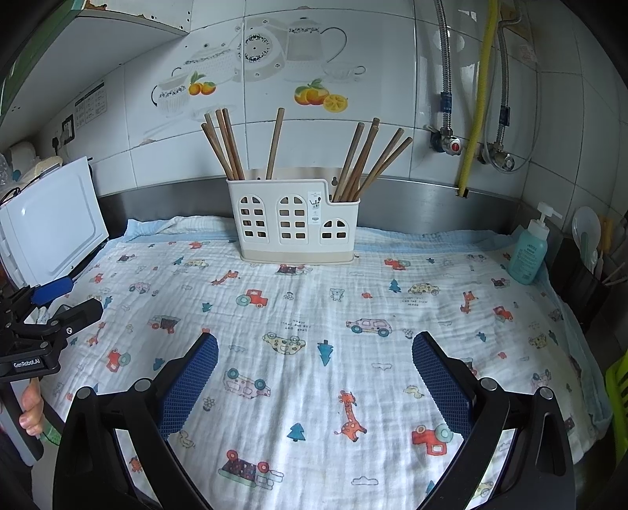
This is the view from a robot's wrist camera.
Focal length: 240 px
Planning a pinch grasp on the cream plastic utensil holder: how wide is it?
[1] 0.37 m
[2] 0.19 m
2
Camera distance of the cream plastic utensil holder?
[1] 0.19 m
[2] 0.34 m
2
